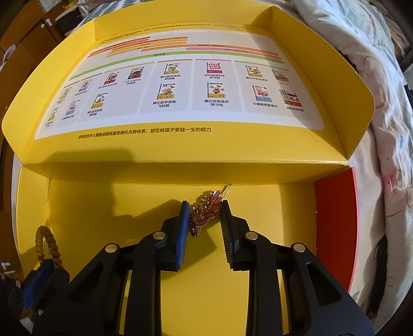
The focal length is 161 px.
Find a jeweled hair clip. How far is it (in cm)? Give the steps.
Position in the image: (205, 212)
Opposite edges: (195, 199), (216, 214)
Size in pixels = √((216 - 195)² + (214 - 199)²) = 26 px
True size ≈ 2.1 cm
Distance = focal length · true size / size in pixels = 161 · 2.1 / 26 = 13.0 cm
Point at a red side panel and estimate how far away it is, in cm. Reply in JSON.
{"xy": [335, 206], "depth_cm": 10.1}
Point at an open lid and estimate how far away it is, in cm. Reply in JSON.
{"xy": [180, 85], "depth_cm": 11.0}
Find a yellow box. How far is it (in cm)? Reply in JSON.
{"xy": [270, 232], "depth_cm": 12.2}
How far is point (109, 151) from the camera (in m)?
0.090
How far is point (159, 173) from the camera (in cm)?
10.7
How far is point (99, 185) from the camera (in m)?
0.135
